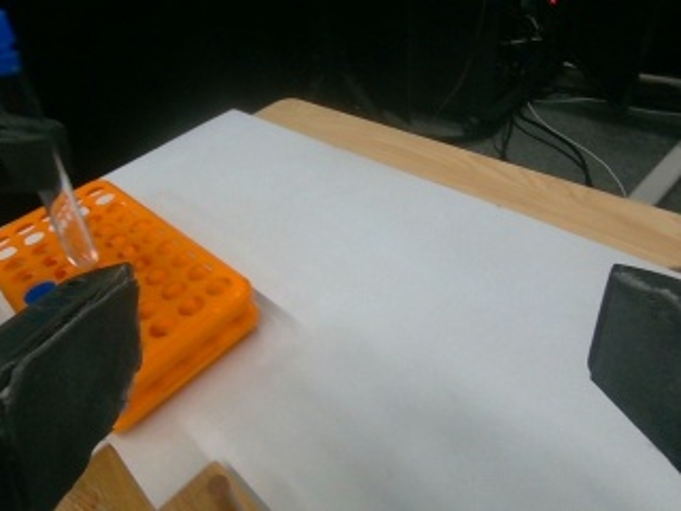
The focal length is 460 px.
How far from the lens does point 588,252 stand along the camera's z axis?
363 millimetres

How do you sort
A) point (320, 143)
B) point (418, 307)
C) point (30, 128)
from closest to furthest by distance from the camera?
point (30, 128) → point (418, 307) → point (320, 143)

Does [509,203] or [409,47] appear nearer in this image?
[509,203]

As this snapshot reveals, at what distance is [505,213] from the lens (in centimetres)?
40.7

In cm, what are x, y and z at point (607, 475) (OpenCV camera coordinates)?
(13.7, 11.3, 24.4)

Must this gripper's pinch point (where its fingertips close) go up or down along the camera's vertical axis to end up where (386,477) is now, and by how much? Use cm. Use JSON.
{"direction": "down", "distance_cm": 11.5}

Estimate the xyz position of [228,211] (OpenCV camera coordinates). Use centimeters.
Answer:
(-11.1, -4.3, 45.5)

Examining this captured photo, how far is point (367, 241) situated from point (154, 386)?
205mm

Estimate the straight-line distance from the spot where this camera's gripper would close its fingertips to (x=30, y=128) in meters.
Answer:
0.16

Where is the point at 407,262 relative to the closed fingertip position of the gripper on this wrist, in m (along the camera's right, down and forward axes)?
(0.051, 0.000, 0.263)

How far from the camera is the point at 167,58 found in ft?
3.54

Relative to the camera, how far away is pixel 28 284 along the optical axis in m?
0.33

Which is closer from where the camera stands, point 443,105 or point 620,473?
point 620,473

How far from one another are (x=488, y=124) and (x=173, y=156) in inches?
55.63

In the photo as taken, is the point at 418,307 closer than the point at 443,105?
Yes

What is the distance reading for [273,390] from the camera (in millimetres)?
300

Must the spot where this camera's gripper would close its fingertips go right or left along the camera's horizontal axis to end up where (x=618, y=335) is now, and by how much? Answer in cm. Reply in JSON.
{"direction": "right", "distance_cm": 4.4}

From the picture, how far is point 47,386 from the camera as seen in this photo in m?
0.06

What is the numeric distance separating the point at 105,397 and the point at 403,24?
1.60m

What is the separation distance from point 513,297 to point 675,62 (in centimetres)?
197.4

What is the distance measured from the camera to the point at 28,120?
0.18 m

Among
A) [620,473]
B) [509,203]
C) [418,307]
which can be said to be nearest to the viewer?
[620,473]

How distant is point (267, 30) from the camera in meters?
1.36

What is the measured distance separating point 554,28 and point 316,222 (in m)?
1.77

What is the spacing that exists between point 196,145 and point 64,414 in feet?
1.80

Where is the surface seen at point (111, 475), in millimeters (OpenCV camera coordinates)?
(-92, 88, 180)

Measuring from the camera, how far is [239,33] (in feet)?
4.16
